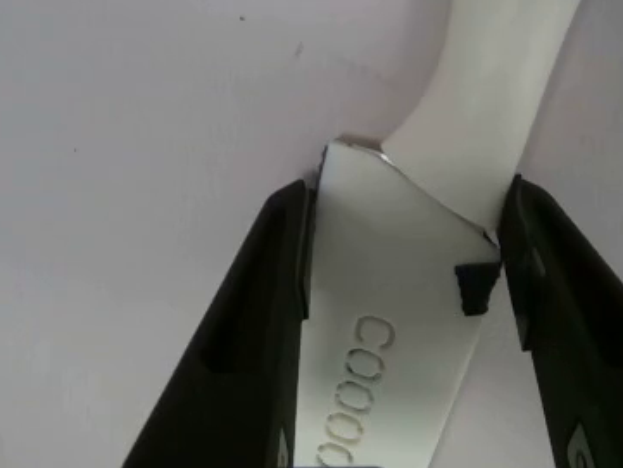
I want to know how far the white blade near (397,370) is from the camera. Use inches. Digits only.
5.2
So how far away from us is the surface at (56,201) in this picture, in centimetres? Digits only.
13.5
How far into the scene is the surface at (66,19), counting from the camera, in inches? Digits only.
4.6
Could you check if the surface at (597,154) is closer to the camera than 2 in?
No.
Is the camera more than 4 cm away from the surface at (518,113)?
Yes.
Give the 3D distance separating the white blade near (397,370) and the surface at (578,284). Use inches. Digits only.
2.0
